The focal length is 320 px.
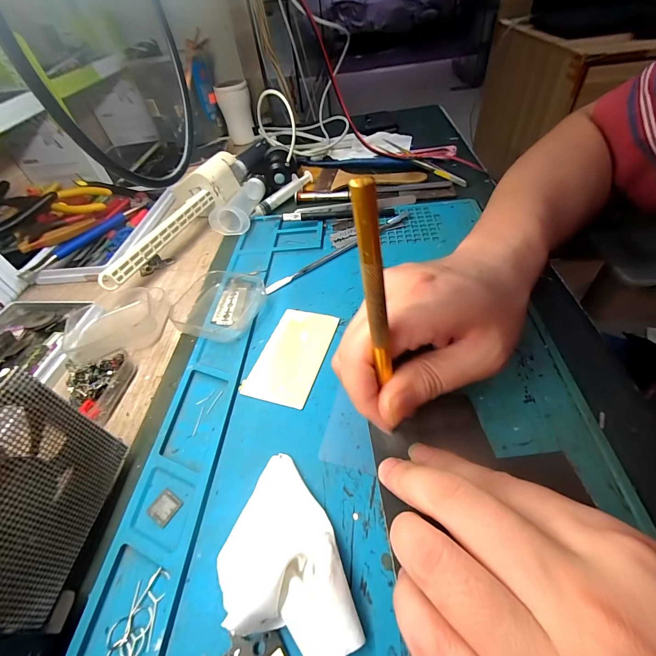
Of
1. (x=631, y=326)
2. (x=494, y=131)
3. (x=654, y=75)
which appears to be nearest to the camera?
(x=654, y=75)

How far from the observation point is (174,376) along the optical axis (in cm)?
23.3

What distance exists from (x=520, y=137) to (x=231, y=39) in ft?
2.372

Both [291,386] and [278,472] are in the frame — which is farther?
[291,386]

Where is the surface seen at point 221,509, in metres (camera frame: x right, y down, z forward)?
(-0.055, 0.093, 0.165)

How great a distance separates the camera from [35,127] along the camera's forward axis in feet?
1.275

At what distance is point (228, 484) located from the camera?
0.174 meters

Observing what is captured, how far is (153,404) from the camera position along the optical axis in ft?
0.719

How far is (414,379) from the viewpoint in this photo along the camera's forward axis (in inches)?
5.86

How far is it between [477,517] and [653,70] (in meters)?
0.343

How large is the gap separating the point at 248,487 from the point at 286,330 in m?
0.111

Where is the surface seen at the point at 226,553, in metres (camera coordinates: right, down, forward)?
(-0.046, 0.103, 0.147)

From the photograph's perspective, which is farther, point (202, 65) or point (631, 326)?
point (631, 326)

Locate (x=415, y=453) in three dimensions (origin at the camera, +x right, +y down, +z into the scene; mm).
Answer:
(46, 66, 169)

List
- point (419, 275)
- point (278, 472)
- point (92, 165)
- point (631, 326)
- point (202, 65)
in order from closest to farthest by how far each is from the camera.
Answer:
point (419, 275)
point (278, 472)
point (92, 165)
point (202, 65)
point (631, 326)

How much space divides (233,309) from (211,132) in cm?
40.8

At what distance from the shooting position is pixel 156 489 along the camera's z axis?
0.571 ft

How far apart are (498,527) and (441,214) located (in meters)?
0.294

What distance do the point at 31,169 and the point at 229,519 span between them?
53.0cm

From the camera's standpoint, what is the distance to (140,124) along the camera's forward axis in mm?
568

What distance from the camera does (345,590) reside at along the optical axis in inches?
5.12

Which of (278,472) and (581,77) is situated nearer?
(278,472)

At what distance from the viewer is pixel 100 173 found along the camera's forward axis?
1.405 feet
